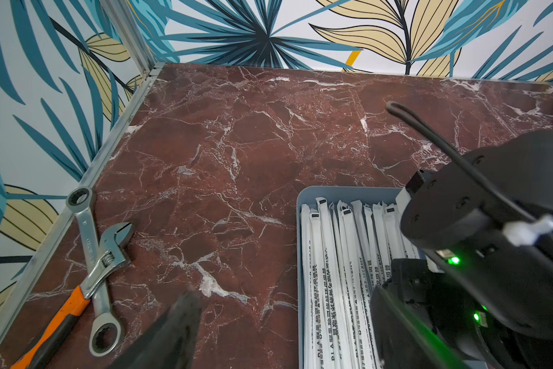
The along-axis distance from the fingertips to the orange-handled adjustable wrench seen at column 99, row 277 works out to 122 mm.
The straws seen at column 329, row 268 lies ahead of the gripper tips, along the gripper axis, by 134 mm.
I need to move sideways to line up with the straws seen at column 329, row 268, and the move is 58 mm right.
Laterally, the orange-handled adjustable wrench seen at column 99, row 277 lies away from the gripper tips by 231 mm left.
